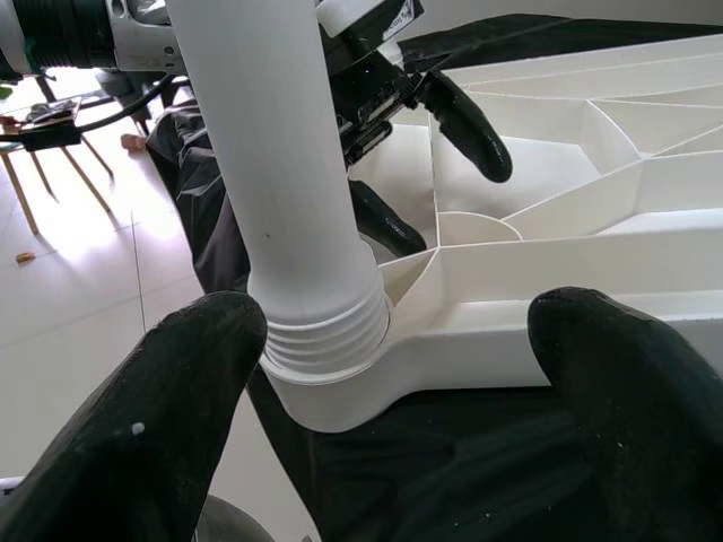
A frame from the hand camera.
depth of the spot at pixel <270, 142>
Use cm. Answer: 13.6 centimetres
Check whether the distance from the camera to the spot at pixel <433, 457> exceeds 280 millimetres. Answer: No
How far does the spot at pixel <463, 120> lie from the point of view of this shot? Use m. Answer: 0.255 metres
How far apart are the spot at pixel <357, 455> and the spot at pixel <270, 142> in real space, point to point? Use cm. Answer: 12.9 centimetres
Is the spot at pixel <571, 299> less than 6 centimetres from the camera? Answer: No
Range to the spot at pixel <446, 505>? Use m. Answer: 0.170 metres
